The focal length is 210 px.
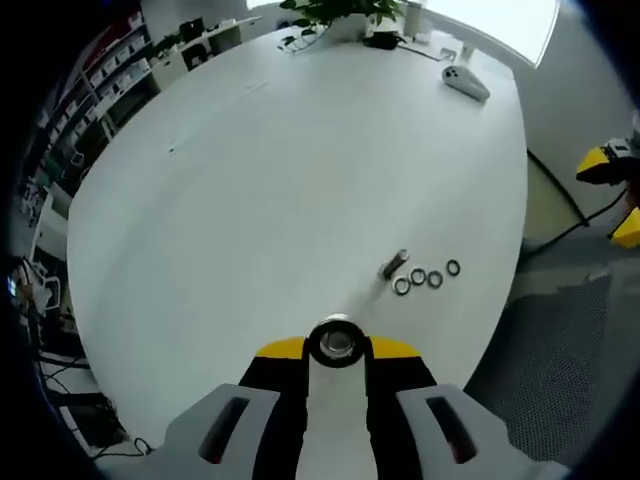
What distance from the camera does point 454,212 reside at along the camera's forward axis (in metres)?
0.24

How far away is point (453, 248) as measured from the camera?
22.0 cm

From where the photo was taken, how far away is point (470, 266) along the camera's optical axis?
0.21m

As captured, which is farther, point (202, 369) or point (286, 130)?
point (286, 130)

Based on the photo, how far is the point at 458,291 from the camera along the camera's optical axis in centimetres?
20.2

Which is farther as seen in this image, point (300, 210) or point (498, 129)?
point (498, 129)

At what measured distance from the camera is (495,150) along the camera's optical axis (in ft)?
0.94

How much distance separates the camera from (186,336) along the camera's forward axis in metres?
0.19

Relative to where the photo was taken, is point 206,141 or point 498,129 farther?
point 498,129

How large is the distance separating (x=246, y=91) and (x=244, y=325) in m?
0.47

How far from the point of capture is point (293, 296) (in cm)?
20.5

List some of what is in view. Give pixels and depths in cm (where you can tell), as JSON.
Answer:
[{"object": "washer", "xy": [336, 343]}, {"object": "loose bolt", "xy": [395, 265], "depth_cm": 17.1}, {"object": "bench", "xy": [280, 170], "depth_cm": 26.0}]

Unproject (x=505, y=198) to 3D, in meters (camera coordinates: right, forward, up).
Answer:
(0.269, 0.247, 0.072)

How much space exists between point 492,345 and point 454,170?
0.24 meters

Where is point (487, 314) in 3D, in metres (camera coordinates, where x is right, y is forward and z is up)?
(0.179, 0.190, -0.082)

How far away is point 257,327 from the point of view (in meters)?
0.19

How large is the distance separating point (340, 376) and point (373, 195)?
0.20 m

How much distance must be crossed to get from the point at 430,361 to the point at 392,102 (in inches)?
16.16
